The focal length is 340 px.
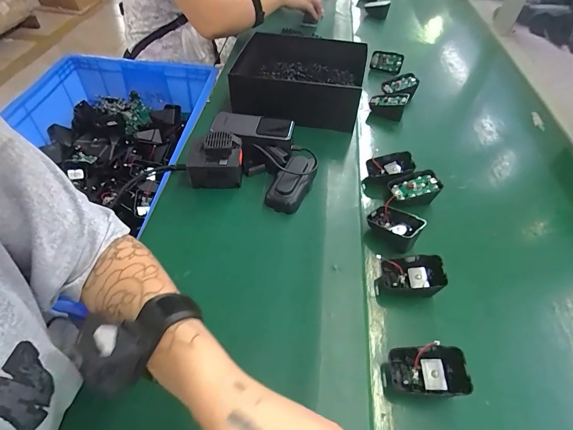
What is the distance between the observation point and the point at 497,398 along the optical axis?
349 mm

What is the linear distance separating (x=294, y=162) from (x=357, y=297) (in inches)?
8.92

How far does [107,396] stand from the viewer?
297 mm

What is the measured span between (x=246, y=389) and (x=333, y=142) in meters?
0.465

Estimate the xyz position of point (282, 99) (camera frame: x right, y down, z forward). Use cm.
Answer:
(-0.7, -20.7, 60.1)

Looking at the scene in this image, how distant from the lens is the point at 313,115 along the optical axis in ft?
1.978

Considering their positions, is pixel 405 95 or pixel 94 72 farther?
pixel 94 72

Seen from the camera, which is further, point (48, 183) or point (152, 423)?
point (152, 423)

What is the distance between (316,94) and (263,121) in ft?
0.355

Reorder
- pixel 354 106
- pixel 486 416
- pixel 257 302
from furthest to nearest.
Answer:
pixel 354 106 → pixel 257 302 → pixel 486 416

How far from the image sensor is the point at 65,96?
33.08 inches

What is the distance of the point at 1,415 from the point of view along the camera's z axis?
0.188 m

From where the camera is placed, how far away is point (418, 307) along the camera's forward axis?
0.410 metres

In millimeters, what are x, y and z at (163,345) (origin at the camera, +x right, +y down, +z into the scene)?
(-90, 95, 242)

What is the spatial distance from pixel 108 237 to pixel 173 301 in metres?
0.104

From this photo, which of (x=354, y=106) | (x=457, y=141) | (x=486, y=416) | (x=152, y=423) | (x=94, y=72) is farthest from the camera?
(x=94, y=72)

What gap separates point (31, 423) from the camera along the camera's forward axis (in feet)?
0.723

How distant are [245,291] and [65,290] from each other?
24.4cm

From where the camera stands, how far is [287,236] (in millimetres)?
476

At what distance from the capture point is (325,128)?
614 millimetres

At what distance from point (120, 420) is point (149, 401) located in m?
0.027

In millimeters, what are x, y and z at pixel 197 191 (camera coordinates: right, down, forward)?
(-138, -36, 510)

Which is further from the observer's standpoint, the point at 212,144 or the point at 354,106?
the point at 354,106
